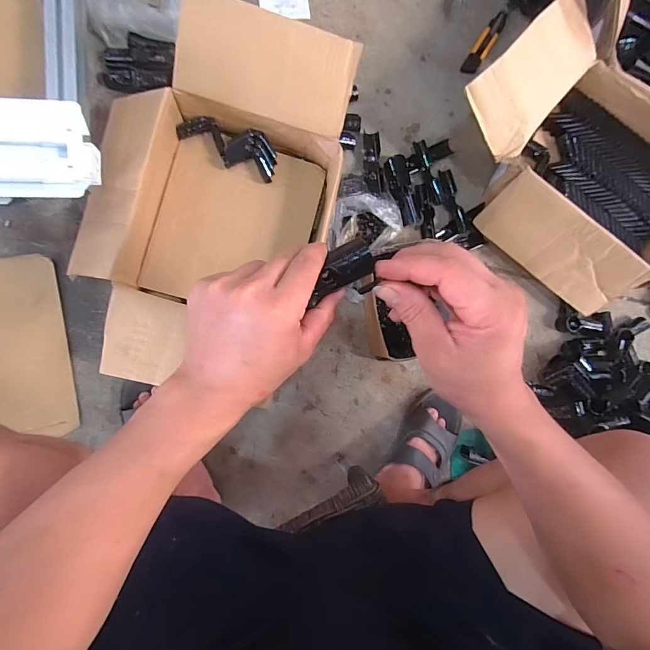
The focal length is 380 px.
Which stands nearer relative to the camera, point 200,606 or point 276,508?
point 200,606

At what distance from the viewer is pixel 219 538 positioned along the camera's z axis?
39.7 centimetres

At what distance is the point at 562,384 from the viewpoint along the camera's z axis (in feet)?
2.429

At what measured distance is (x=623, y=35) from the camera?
0.697m

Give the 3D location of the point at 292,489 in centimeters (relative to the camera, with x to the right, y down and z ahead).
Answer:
(-6.1, 31.2, 71.6)

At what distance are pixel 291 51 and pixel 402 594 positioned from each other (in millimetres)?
736

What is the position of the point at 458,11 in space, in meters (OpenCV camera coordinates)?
(0.288, -0.678, 0.815)

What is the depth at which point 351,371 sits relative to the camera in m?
0.730

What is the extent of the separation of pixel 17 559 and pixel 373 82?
2.912 ft

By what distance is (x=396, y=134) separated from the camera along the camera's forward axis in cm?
76.9

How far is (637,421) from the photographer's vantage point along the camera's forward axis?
691 mm

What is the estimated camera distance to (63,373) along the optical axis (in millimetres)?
656

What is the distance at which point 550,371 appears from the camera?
2.479 ft

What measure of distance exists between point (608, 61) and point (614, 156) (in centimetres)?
16.7

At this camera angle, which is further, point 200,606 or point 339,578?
point 339,578

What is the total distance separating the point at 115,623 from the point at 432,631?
0.995 feet

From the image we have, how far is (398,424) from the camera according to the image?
73.7cm

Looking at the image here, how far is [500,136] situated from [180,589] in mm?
785

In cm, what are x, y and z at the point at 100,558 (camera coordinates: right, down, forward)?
(-14.3, 14.9, 24.1)

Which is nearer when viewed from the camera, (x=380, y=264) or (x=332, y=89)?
(x=380, y=264)

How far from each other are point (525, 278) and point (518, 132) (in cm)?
27.7

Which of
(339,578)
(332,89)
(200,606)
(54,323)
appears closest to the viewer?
(200,606)

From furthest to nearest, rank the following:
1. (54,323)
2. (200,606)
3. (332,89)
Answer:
(54,323) → (332,89) → (200,606)
